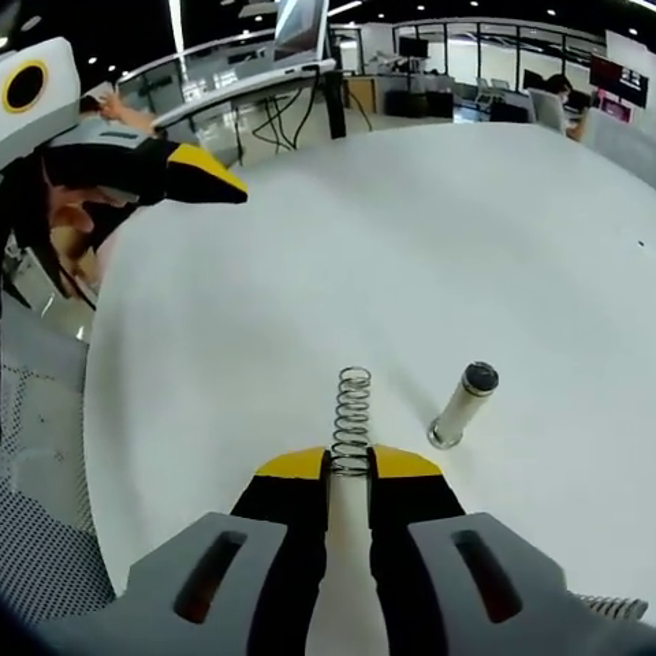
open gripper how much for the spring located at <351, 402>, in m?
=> 0.016
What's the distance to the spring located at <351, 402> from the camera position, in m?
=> 0.137
